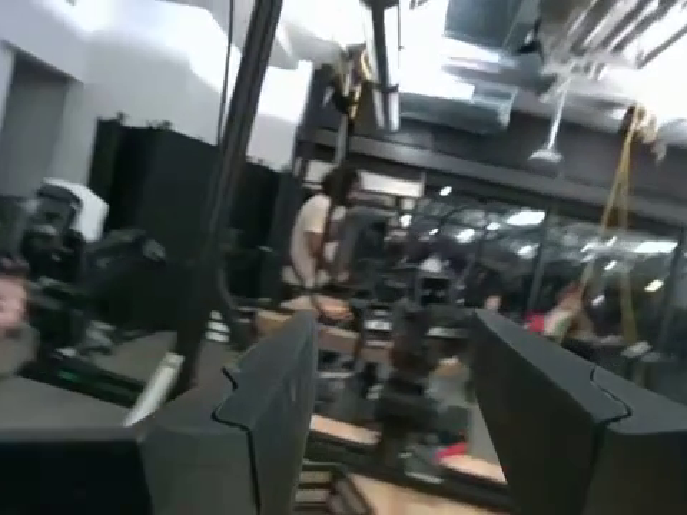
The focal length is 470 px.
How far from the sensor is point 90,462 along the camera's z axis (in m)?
0.036

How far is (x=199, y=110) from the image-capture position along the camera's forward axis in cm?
396.6

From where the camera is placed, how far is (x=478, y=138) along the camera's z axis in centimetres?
432.6

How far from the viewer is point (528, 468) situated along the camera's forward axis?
77 millimetres

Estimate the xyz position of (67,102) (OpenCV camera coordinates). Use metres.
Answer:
(-2.161, -1.219, 3.689)

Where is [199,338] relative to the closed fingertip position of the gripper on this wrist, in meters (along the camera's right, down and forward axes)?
(-0.247, 0.113, 0.655)

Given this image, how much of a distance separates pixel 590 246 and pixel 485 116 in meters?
1.535

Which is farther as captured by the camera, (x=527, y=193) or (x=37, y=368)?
(x=527, y=193)

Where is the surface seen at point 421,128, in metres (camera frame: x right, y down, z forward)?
(0.745, -1.232, 4.407)

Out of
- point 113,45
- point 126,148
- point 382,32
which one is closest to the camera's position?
point 382,32

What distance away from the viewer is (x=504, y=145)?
428.9 cm

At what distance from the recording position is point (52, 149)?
3.626 meters

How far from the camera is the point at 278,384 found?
0.073 m

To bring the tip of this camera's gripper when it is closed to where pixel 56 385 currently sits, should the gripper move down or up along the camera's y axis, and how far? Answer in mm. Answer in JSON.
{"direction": "down", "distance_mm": 199}

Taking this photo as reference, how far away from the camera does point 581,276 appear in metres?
4.203

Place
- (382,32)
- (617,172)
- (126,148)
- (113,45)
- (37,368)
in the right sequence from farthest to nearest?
(617,172), (113,45), (126,148), (382,32), (37,368)

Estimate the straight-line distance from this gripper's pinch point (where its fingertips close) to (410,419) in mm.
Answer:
663

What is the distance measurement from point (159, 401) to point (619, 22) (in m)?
3.223

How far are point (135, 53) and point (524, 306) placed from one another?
400.0 centimetres

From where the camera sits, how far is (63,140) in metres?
3.665

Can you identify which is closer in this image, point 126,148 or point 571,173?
point 126,148

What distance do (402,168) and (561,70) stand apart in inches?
62.94

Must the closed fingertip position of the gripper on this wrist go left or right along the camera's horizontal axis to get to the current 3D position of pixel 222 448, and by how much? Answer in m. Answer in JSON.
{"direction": "left", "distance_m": 0.028}

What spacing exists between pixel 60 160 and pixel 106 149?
657 mm

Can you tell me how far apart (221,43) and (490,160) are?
259.9cm

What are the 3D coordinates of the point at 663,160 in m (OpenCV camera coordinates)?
(2.887, -0.871, 4.073)

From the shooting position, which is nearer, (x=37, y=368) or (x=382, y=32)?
(x=37, y=368)
